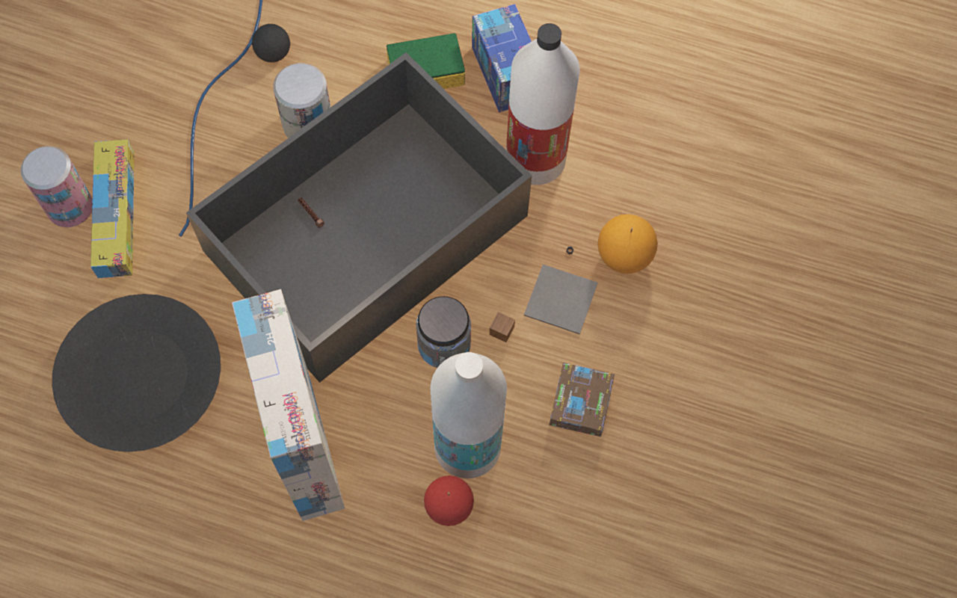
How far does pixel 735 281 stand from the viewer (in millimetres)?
1757

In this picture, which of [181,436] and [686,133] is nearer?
[181,436]

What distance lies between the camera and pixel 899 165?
1.83 metres

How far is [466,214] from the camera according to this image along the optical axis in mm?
1789

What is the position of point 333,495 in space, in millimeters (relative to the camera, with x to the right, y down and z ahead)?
(-179, 243, 1552)

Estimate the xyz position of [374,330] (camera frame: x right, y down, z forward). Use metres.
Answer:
(-0.139, 0.043, 1.693)

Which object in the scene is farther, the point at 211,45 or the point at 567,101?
the point at 211,45

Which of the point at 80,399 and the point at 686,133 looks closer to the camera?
the point at 80,399

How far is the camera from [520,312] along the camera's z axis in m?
1.73

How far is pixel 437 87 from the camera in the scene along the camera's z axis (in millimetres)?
1734

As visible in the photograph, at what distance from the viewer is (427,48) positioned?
1.85m

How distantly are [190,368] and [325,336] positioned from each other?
22.4cm

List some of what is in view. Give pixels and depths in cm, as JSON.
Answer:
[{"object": "bottle", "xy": [542, 105], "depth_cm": 161.4}]

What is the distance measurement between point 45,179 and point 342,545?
24.56 inches

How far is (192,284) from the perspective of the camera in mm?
1744

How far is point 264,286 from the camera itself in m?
1.74

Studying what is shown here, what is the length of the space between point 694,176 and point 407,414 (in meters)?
0.55

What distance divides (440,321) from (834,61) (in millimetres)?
756
